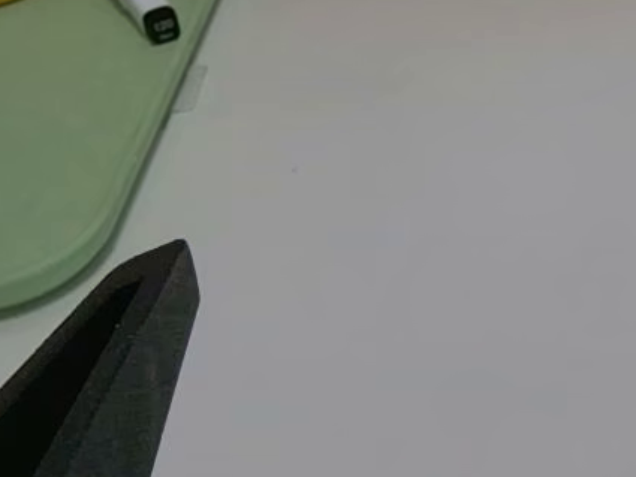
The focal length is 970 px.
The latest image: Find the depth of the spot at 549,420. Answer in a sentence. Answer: Relative to the camera, the spot at 549,420 sits at a depth of 8.9 inches.
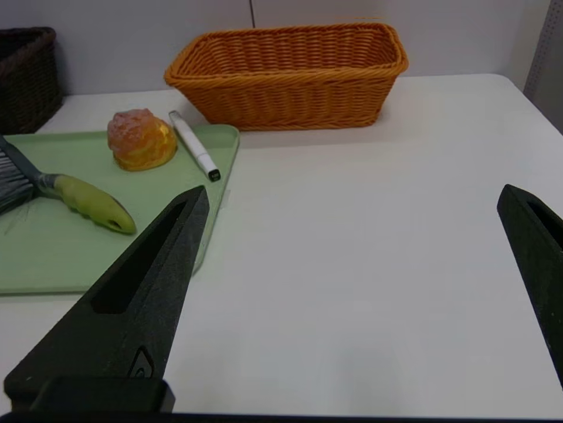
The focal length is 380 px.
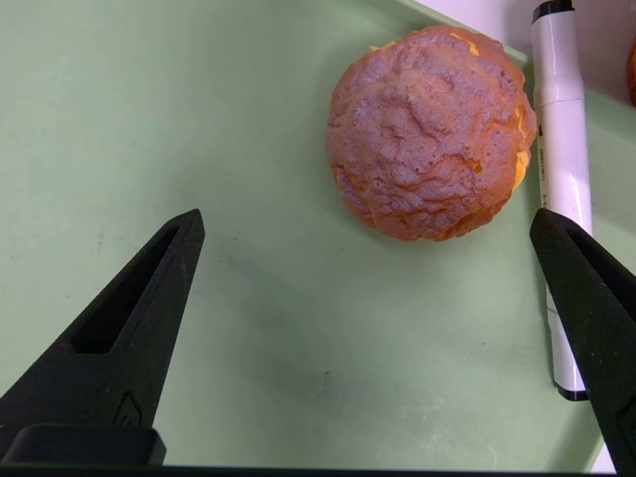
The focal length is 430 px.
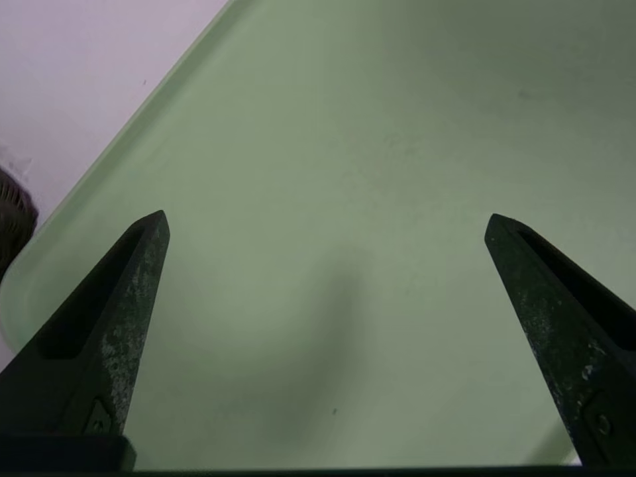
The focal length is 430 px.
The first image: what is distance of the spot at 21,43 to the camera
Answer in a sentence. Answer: The picture puts the spot at 21,43 at a depth of 15.9 inches.
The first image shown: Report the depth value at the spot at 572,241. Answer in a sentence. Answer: As far as I can tell, the spot at 572,241 is 10.8 inches from the camera.
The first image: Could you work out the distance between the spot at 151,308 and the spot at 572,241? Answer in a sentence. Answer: Going straight from the spot at 151,308 to the spot at 572,241 covers 7.5 inches.
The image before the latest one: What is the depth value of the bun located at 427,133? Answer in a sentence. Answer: Looking through the camera, the bun located at 427,133 is about 4.8 inches away.
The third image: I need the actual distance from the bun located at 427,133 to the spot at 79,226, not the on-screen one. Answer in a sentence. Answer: distance from the bun located at 427,133 to the spot at 79,226 is roughly 5.9 inches
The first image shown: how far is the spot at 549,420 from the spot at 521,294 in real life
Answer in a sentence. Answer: From the spot at 521,294 to the spot at 549,420 it is 1.8 inches.
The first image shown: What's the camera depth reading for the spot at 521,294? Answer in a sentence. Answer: The distance from the camera to the spot at 521,294 comes out to 10.3 inches.
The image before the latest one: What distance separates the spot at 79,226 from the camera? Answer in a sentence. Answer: Along the camera's viewing axis, the spot at 79,226 is 7.3 inches out.
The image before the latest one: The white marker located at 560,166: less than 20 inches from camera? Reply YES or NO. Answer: YES.
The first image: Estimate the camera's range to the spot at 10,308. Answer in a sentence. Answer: Seen from the camera, the spot at 10,308 lies at a depth of 11.3 inches.
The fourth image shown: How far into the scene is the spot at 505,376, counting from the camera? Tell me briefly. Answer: The depth at the spot at 505,376 is 8.0 inches.
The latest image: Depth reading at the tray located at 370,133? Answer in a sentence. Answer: The estimated depth of the tray located at 370,133 from the camera is 8.8 inches.
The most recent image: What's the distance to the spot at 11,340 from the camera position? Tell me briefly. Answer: The depth at the spot at 11,340 is 8.9 inches.
